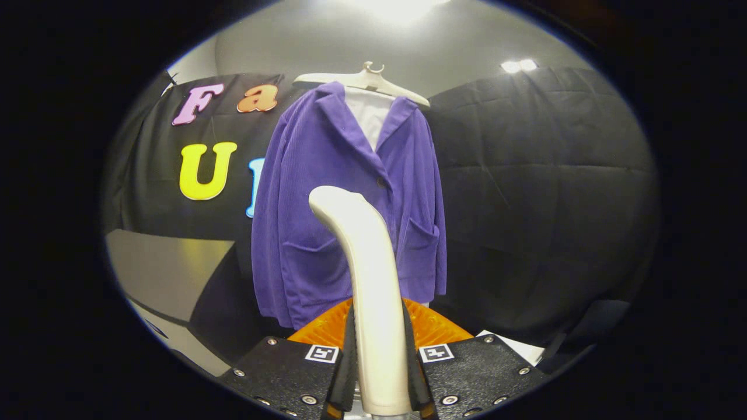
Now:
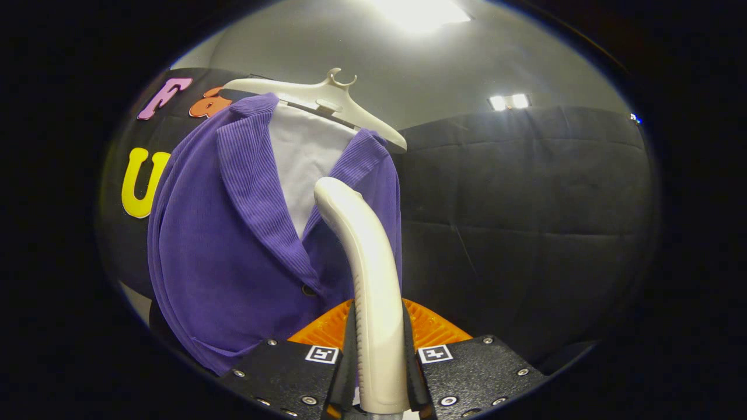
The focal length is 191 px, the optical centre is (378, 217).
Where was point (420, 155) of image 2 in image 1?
[446, 115]
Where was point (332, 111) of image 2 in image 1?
[376, 88]
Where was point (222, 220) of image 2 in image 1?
[330, 145]
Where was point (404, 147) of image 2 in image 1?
[428, 105]
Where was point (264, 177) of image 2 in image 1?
[352, 122]
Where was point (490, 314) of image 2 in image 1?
[525, 241]
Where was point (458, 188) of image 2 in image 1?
[482, 137]
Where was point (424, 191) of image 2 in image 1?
[456, 143]
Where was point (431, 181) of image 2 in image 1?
[460, 134]
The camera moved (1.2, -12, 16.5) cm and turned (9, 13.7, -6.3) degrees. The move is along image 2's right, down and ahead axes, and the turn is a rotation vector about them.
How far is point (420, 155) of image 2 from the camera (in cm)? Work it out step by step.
Match in image 1: (446, 115)
Lens distortion: too large to triangulate
Estimated depth ≈ 88.4 cm
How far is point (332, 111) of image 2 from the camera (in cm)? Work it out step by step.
Match in image 1: (376, 88)
Lens distortion: too large to triangulate
Estimated depth ≈ 26.8 cm
